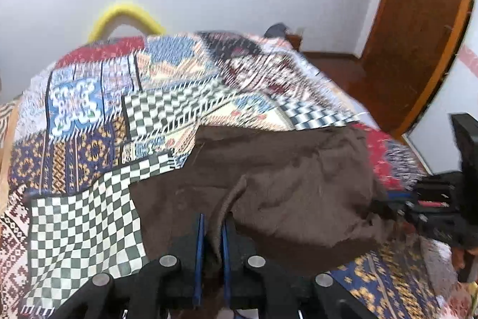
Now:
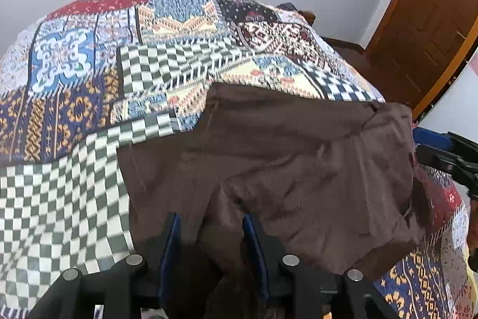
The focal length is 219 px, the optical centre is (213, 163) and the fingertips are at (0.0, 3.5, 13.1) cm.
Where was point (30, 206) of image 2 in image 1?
[60, 230]
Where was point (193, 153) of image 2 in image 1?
[184, 186]
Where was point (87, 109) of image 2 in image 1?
[101, 151]
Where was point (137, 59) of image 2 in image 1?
[139, 107]
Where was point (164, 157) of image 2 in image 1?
[164, 189]
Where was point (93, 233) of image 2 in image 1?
[114, 247]
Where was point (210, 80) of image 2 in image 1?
[198, 123]
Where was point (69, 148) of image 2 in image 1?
[90, 184]
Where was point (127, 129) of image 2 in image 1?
[135, 168]
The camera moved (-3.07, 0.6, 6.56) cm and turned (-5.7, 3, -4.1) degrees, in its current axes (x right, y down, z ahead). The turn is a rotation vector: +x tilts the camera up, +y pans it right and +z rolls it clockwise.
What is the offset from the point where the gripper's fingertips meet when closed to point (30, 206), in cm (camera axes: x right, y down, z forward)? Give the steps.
Same point in image 1: (60, 230)
Lens distortion: too large to triangulate
Depth ≈ 19.6 cm
Right of the camera ≈ -22.7 cm
Down from the camera ≈ 5.3 cm
From the fingertips = (right, down, depth) − fingertips = (-22.7, 5.3, 19.6) − (0.0, 3.5, 13.1) = (-22.7, 1.8, 6.5) cm
Would closing now pinch that exact spot? no
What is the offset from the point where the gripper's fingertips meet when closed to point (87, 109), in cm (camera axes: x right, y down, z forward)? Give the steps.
Same point in image 1: (101, 151)
Lens distortion: too large to triangulate
Depth ≈ 26.7 cm
Right of the camera ≈ -18.0 cm
Down from the camera ≈ -7.7 cm
From the fingertips = (right, down, depth) − fingertips = (-18.0, -7.7, 26.7) − (0.0, 3.5, 13.1) = (-18.0, -11.2, 13.6) cm
Would closing now pinch that exact spot? no
